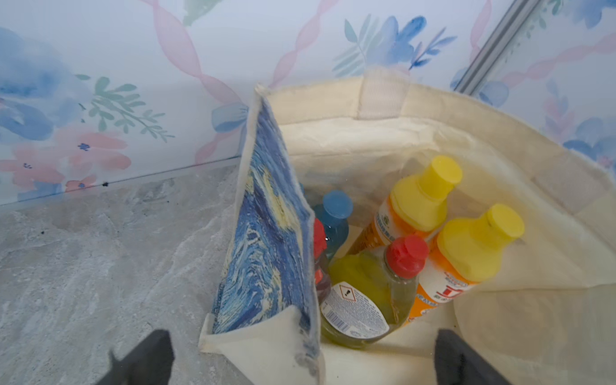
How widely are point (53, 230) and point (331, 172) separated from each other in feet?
1.192

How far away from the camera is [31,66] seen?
0.981 feet

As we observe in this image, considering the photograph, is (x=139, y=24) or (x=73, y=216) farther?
(x=73, y=216)

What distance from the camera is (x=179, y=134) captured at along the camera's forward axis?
448mm

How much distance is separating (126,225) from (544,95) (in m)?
0.766

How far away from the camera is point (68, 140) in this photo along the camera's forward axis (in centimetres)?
37.8

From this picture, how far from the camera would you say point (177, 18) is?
0.328m

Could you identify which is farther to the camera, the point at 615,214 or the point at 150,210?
the point at 150,210

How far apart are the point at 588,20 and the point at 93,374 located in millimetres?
853

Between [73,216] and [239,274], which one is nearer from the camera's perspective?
[239,274]

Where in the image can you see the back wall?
(160, 38)

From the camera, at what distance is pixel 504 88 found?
2.116 feet

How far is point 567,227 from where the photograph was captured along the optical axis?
0.805ft

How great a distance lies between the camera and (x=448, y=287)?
284 mm

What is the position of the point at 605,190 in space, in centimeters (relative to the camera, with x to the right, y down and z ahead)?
(21.7, -0.2, 22.1)

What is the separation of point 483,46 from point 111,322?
2.622 feet

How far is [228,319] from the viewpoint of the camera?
307 mm

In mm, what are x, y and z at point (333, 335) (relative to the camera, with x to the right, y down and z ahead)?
(30, 157, 368)
